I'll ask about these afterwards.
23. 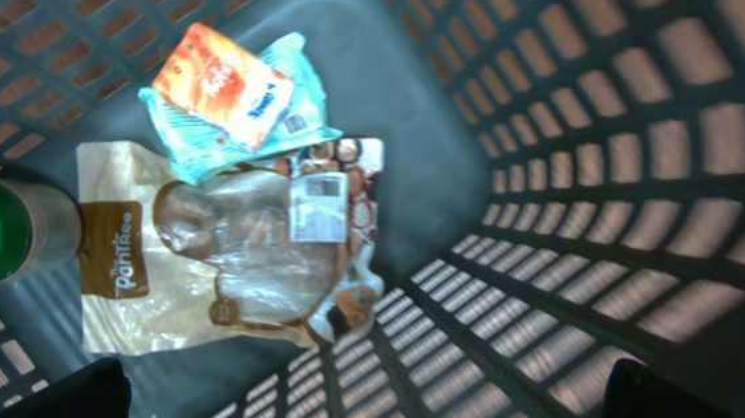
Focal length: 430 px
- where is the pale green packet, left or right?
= left
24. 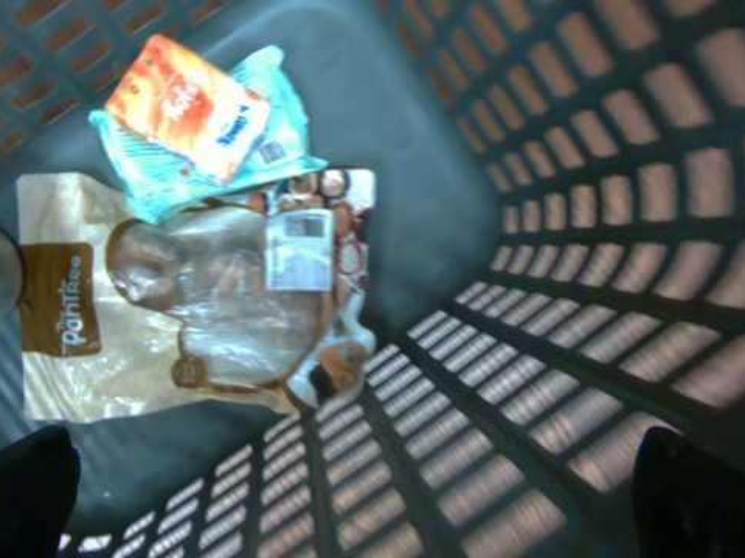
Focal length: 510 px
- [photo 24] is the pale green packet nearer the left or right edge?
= left
